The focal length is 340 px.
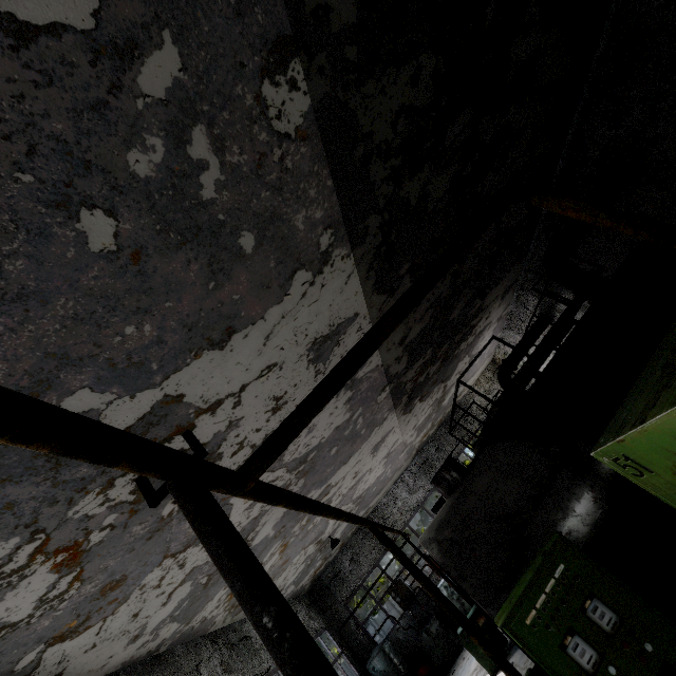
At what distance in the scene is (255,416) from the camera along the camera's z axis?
19.9 feet

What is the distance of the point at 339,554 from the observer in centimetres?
1933

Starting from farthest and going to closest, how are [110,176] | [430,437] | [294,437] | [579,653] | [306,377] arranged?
[430,437]
[306,377]
[579,653]
[110,176]
[294,437]

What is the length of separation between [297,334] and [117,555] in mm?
4480

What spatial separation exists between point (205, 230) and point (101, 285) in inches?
44.0

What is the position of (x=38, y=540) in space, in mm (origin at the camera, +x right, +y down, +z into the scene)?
(-3644, 2462, 4113)

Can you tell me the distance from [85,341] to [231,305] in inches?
63.0

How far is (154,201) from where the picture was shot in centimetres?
310

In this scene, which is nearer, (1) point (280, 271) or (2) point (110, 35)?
(2) point (110, 35)

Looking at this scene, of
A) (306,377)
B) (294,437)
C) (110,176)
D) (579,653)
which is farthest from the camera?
(306,377)

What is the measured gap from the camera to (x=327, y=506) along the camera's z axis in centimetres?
353

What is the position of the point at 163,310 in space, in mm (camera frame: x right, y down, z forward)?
(-1921, -308, 3715)

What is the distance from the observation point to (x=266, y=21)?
118 inches

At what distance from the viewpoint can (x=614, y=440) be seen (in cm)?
240

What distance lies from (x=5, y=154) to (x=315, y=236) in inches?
125

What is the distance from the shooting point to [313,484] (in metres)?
10.2

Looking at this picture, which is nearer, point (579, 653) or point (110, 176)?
point (110, 176)

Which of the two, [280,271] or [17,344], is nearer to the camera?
[17,344]

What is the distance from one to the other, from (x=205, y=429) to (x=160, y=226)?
10.6ft

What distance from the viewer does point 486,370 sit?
22.8m

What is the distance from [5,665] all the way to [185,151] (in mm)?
7420

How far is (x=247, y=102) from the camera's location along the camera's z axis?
3.23m

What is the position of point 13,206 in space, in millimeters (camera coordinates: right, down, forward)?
(-2354, -953, 2449)
